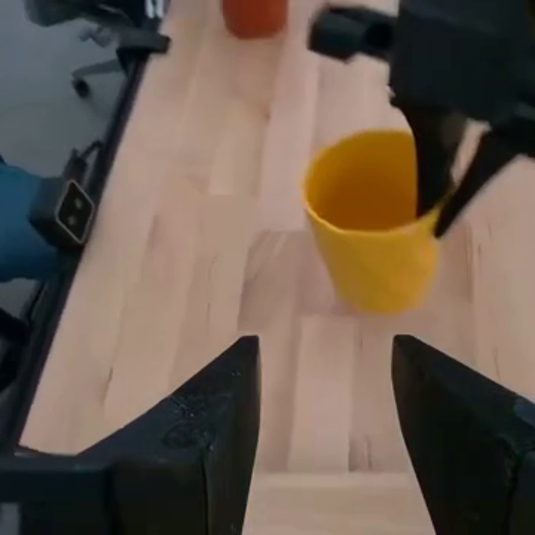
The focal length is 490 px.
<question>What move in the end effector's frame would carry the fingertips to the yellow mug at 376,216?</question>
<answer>5.1cm to the right, 2.5cm down, 23.1cm forward</answer>
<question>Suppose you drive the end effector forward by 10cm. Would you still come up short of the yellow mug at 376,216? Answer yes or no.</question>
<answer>yes</answer>
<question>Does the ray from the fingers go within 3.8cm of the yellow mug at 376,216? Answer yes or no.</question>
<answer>no</answer>
